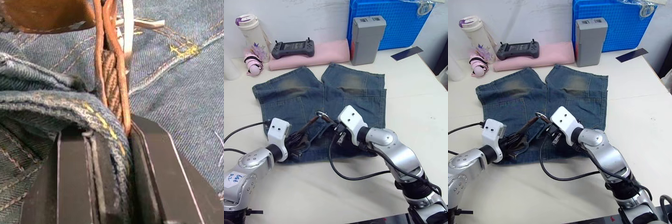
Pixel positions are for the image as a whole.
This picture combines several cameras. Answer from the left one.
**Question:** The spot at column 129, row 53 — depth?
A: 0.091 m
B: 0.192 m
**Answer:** A

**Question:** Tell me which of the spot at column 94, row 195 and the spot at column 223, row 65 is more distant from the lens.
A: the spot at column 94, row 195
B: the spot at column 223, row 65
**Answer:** B

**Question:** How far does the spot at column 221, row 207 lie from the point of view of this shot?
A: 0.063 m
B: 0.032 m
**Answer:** A

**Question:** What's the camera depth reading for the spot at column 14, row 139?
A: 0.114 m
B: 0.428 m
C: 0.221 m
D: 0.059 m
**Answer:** A

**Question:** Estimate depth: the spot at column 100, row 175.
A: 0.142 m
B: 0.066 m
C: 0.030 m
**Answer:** B

